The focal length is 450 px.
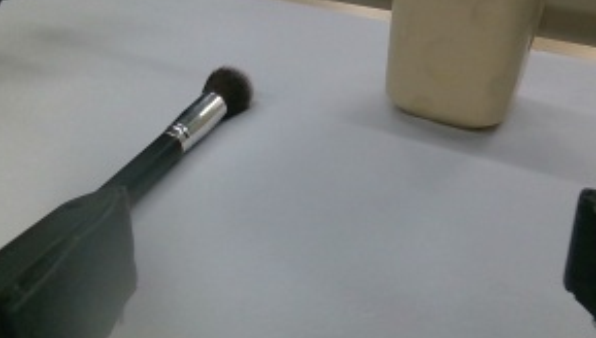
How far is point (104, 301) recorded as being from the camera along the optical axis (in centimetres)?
7.8

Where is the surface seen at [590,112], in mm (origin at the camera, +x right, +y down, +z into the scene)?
(204, -40, 306)

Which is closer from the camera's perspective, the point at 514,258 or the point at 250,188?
the point at 514,258

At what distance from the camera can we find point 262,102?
327mm

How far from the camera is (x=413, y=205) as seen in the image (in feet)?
0.758

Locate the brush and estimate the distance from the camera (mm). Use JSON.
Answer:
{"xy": [182, 132], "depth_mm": 266}

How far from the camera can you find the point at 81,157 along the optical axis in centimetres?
27.5

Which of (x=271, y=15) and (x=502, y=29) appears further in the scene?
(x=271, y=15)

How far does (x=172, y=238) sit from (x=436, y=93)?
18.1 centimetres

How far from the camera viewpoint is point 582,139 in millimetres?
278

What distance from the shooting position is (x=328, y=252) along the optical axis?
0.678 ft

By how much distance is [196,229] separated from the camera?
22.2 centimetres

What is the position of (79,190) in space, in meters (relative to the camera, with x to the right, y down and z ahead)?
(-0.120, 0.012, 0.249)

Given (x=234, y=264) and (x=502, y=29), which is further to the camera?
(x=502, y=29)

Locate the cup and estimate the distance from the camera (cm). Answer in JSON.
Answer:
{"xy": [469, 23], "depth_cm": 24.9}

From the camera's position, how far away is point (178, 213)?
23.1 centimetres

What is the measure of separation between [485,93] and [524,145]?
4.2 centimetres

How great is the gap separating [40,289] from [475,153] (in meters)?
0.252

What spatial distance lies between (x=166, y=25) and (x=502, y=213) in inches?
15.02
